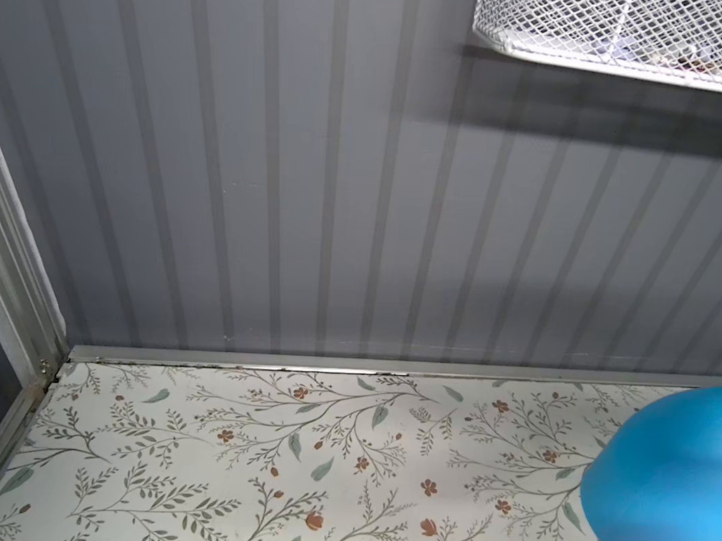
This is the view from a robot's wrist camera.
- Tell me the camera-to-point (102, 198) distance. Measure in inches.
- 18.8 in.
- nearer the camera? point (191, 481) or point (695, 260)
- Point (191, 481).
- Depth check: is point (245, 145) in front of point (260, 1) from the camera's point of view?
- Nope.
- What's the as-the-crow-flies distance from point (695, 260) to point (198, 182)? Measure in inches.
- 22.4 in.
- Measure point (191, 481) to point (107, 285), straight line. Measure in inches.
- 9.4 in.
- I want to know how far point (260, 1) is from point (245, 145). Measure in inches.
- 4.4 in.
